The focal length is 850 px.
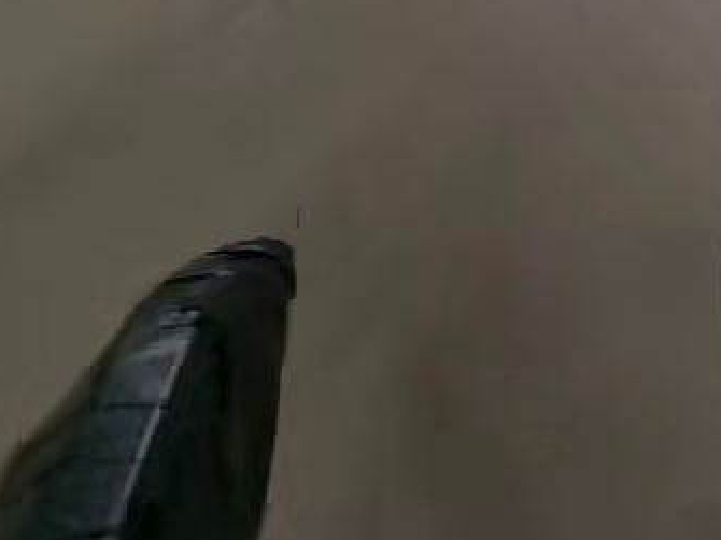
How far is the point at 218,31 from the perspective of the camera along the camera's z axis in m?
0.201

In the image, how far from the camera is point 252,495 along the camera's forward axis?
8.3cm

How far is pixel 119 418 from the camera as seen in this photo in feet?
0.211

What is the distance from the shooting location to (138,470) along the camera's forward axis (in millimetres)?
61

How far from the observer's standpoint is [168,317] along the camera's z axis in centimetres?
7.4

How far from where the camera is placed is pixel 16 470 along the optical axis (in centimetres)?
6.5
